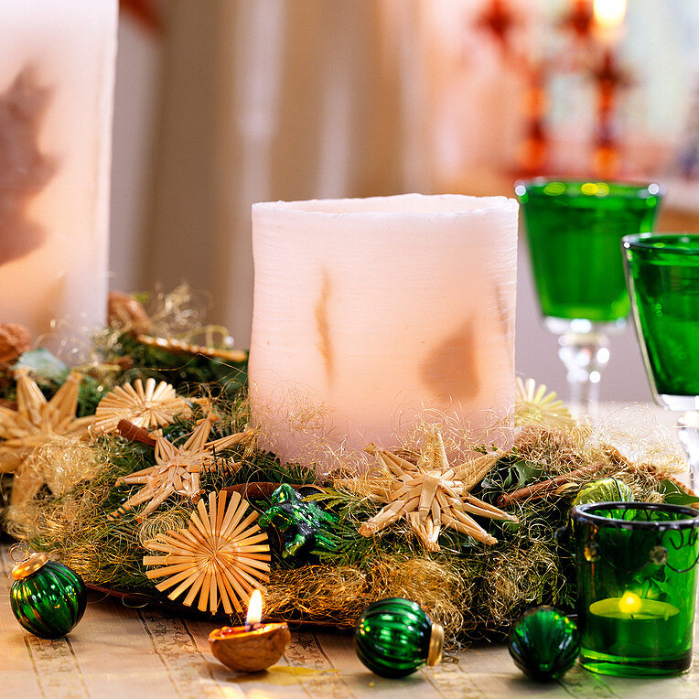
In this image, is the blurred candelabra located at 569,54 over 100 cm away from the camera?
yes
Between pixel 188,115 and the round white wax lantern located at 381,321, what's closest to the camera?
the round white wax lantern located at 381,321
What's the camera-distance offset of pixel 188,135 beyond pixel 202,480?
159.8 cm
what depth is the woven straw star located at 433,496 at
83.1 cm
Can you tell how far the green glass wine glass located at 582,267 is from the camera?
110.4 cm
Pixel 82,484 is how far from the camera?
90.6 cm
